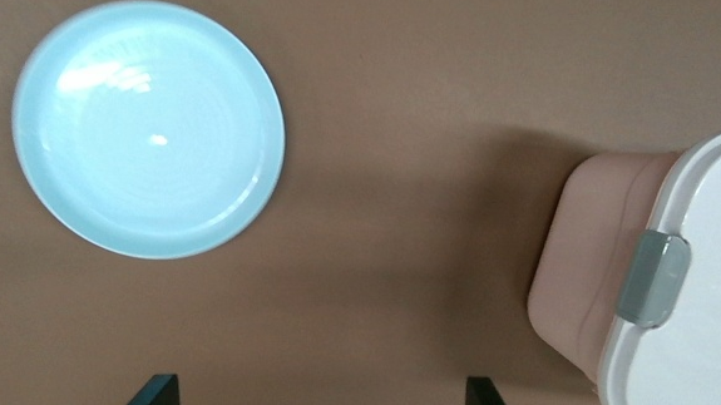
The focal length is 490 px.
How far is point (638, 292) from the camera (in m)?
0.33
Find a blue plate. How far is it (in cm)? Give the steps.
Pixel: (149, 127)
Opposite edges: (13, 129), (282, 129)
Apparent size = 282 - 13 = 269 px
True size ≈ 18.6 cm
Depth = focal length * true size / apparent size = 490 * 18.6 / 269 = 33.9 cm
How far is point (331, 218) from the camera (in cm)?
42.3
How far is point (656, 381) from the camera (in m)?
0.35
